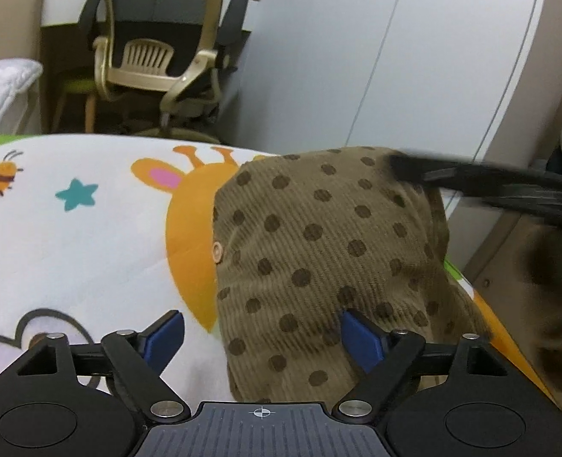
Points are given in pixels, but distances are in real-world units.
Measured point to point, the spot at pixel (286, 101) and the spot at pixel (182, 224) are 1.02 metres apart.
From where the picture was taken, the spot at pixel (284, 114) is about 1.18 metres away.
From where the picture was taken, the spot at pixel (336, 30) is about 0.86 metres away.
The spot at pixel (376, 43) sits 0.76 metres from the camera.
The spot at pixel (336, 30) and the spot at pixel (127, 365) sit about 1.06 metres from each other.
Measured from the camera, the spot at pixel (286, 101) is 1.15 metres away.
